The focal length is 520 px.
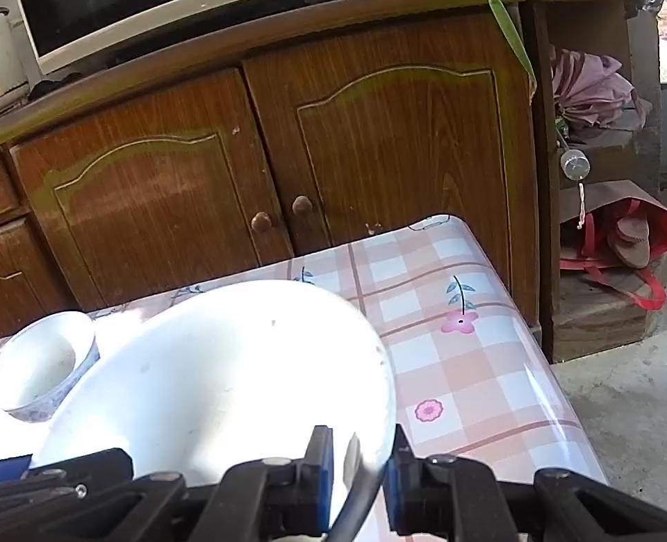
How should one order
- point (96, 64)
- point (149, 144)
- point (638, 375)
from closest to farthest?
point (149, 144)
point (96, 64)
point (638, 375)

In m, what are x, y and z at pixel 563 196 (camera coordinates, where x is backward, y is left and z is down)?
(-0.866, -0.413, -0.140)

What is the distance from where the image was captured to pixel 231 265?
2.484ft

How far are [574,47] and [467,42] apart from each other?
0.49 metres

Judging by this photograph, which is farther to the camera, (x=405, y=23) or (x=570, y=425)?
(x=405, y=23)

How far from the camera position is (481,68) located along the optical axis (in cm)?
63.2

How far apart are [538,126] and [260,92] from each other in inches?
15.89

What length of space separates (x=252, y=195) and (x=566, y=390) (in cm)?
64.2

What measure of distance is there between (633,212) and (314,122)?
690 mm

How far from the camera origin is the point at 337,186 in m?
0.71

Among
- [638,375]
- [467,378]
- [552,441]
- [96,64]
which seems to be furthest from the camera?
[638,375]

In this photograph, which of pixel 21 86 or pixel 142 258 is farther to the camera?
pixel 21 86

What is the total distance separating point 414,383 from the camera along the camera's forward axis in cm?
36.8

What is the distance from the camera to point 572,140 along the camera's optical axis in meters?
0.80

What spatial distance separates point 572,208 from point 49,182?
882mm

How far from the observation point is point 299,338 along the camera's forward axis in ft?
0.58

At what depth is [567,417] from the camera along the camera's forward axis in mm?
306

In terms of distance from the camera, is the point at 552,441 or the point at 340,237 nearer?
the point at 552,441

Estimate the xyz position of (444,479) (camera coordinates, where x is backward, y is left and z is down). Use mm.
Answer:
(-89, -20, 38)

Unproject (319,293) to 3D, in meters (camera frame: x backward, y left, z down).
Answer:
(-0.169, 0.005, 0.007)

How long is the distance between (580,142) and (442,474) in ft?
2.78

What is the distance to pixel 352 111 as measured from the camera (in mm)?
658

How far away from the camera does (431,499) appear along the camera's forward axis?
9.0cm
